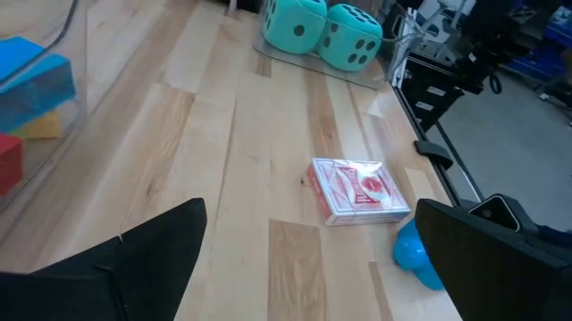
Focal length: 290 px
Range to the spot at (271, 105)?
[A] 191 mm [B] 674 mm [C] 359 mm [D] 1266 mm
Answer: [C]
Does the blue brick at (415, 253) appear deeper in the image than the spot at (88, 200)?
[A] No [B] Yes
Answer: [B]
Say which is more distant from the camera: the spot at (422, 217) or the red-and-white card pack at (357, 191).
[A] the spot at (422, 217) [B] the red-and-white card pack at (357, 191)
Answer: [B]
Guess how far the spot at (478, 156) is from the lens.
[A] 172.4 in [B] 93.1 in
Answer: [B]
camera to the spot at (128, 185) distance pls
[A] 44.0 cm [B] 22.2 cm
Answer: [B]
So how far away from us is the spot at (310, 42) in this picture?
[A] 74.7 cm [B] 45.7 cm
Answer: [B]
